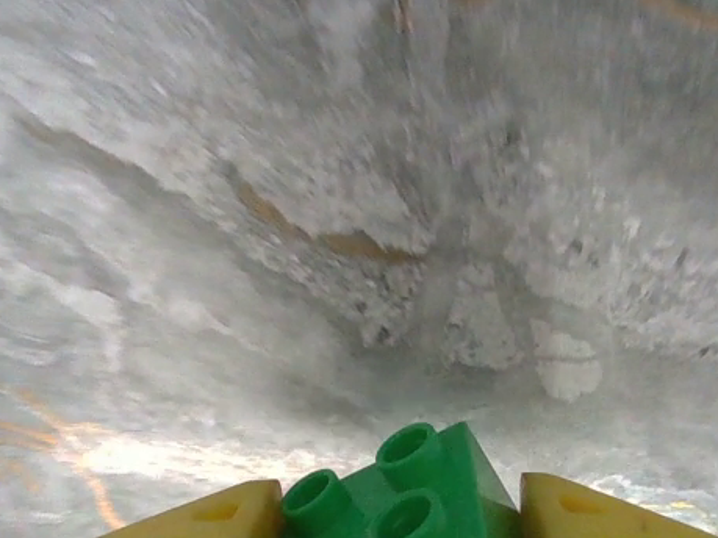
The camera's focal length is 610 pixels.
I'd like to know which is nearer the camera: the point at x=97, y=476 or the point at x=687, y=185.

The point at x=687, y=185 sits closer.

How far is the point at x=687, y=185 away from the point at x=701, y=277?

Looks like 0.7 inches.

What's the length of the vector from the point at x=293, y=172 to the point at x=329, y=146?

Straight line: 0.3 inches.

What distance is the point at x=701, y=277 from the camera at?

Estimated at 4.1 inches.

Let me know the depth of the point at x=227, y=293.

4.7 inches from the camera.

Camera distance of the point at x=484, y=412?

Roughly 4.5 inches.

